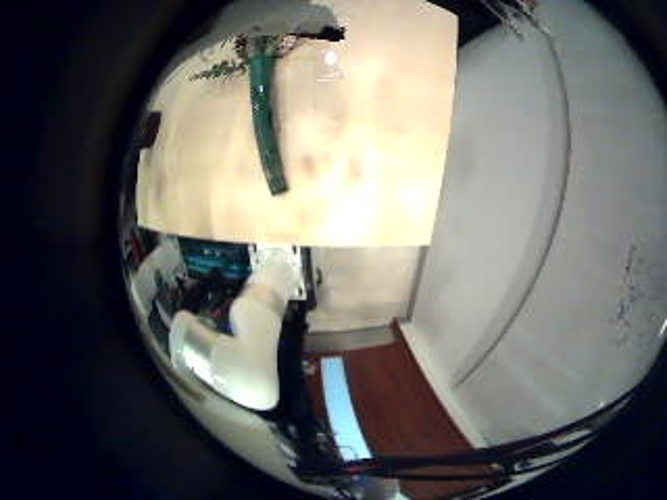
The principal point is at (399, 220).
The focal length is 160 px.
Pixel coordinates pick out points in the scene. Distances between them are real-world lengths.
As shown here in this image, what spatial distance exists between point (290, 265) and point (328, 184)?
0.22 m

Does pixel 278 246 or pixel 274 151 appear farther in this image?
pixel 278 246

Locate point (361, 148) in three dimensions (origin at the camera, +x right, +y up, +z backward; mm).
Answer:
(-77, 141, -287)

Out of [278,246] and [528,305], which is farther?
[528,305]

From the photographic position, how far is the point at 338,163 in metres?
0.28

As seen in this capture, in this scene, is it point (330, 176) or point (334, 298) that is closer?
point (330, 176)

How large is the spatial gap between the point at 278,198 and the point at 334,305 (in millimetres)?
1287

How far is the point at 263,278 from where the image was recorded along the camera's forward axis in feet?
0.74

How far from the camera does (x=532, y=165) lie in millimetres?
509

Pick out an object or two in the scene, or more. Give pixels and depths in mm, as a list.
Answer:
- plain wall (522,188): 563 mm

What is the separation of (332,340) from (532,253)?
68.84 inches

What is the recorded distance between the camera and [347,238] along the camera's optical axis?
33.0cm

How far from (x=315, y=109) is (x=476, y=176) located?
81.7cm

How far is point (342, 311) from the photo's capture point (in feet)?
4.14

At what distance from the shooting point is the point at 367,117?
27.1 cm

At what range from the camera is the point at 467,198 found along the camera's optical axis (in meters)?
0.86

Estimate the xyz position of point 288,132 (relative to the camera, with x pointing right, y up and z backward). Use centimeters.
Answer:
(-20.8, 16.4, -22.6)

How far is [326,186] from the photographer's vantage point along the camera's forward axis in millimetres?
284
